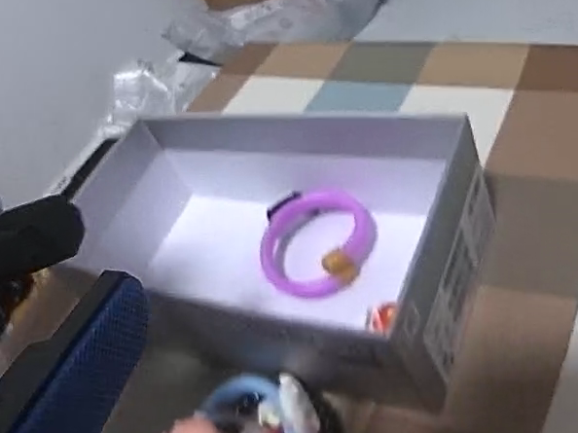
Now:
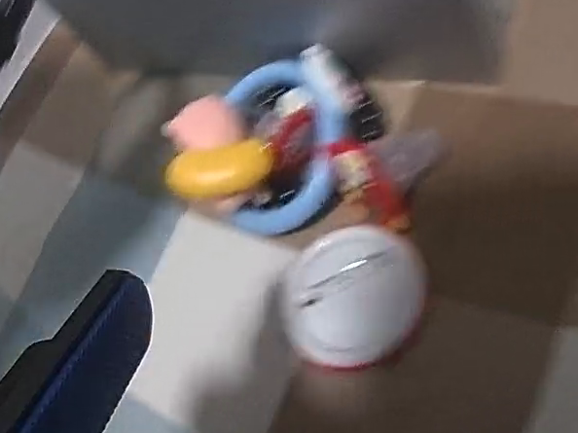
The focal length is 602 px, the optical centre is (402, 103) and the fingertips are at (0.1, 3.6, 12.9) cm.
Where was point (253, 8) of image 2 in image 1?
[233, 331]
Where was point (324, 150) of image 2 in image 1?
out of view
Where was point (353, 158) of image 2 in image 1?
out of view
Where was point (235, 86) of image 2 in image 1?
[217, 388]
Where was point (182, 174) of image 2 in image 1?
out of view
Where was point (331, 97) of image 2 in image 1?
[296, 428]
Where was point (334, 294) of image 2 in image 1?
out of view
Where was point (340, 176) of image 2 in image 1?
out of view
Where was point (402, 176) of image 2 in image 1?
out of view
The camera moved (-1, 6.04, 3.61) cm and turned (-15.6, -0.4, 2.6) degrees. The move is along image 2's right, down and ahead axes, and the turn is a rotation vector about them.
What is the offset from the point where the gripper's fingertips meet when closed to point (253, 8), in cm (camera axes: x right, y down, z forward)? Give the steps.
In image 1: (233, 331)
Lens distortion: too large to triangulate
Depth by eye ≈ 18.0 cm
Right of the camera ≈ -4.6 cm
Down from the camera ≈ -2.9 cm
Offset = (right, down, depth) − fingertips = (-4.6, -2.9, 18.0) − (0.1, 3.6, 12.9) = (-4.7, -6.5, 5.1) cm
Between the fingers? no
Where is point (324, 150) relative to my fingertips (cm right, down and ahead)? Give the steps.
In image 1: out of view, so can't triangulate
Depth by eye ≈ 16.4 cm
Right of the camera = (x − centre x) × depth / focal length = (324 − 402) × 16.4 / 602 = -2.1 cm
Down from the camera = (y − centre y) × depth / focal length = (150 − 103) × 16.4 / 602 = 1.3 cm
Offset = (right, down, depth) − fingertips = (-2.1, 1.3, 16.4) − (0.1, 3.6, 12.9) = (-2.2, -2.3, 3.5) cm
Between the fingers? no
